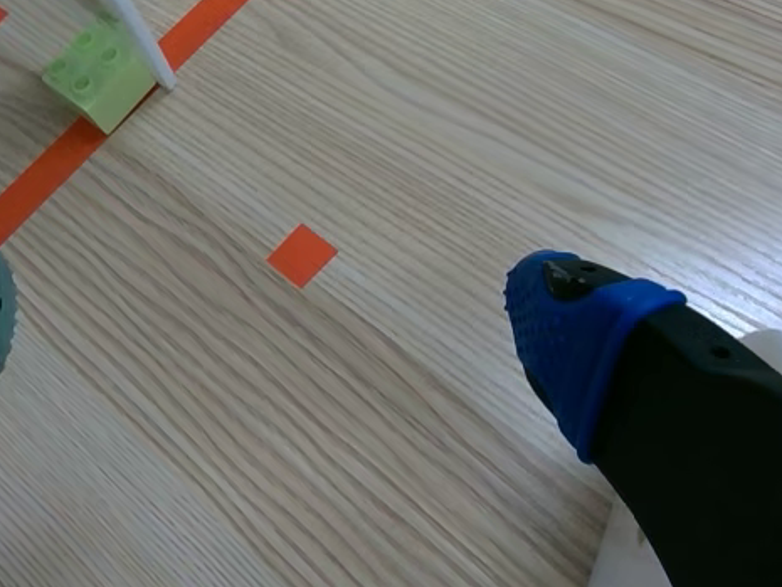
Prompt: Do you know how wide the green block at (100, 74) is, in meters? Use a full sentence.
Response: The green block at (100, 74) is roughly 0.04 meters across.

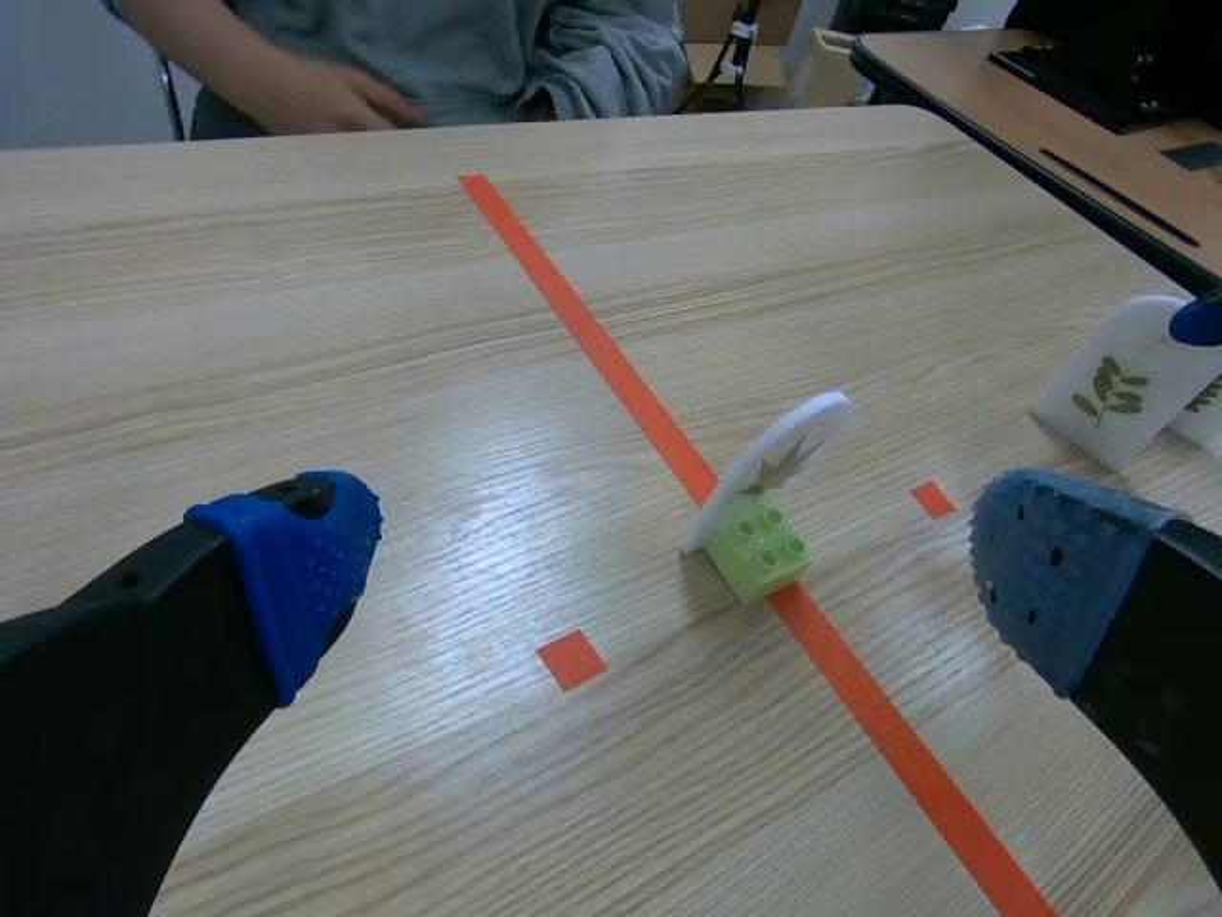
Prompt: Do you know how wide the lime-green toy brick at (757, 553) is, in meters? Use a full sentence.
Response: The lime-green toy brick at (757, 553) is roughly 0.04 meters across.

